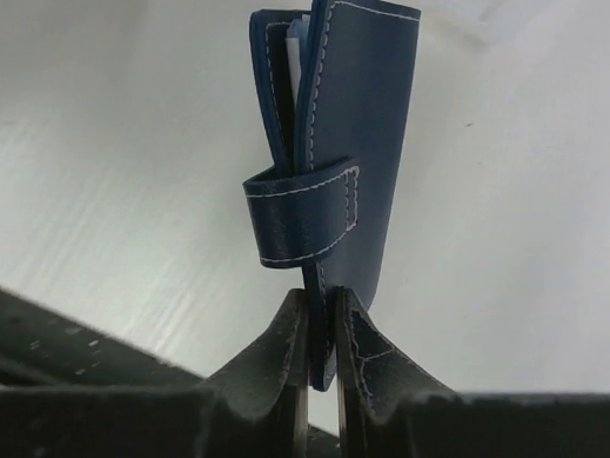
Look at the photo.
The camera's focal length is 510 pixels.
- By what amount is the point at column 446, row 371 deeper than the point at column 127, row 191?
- Looks like 74 mm.
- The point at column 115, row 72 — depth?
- Roughly 195 mm from the viewpoint.
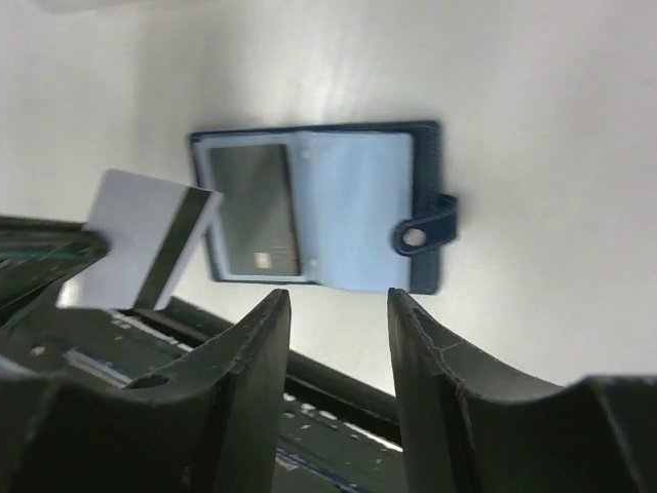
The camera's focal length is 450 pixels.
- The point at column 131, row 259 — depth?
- Roughly 216 mm from the viewpoint.
